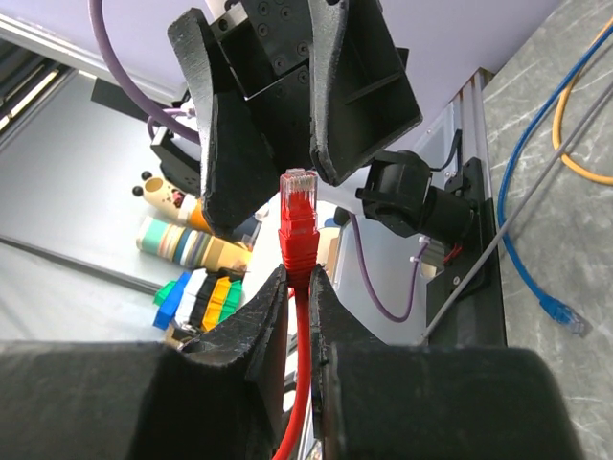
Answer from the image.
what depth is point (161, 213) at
Somewhere near 266.0 cm.

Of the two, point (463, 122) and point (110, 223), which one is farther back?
That would be point (110, 223).

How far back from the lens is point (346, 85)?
It's roughly 15.0 cm from the lens.

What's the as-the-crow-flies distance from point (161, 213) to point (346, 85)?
Estimated: 273.7 cm.

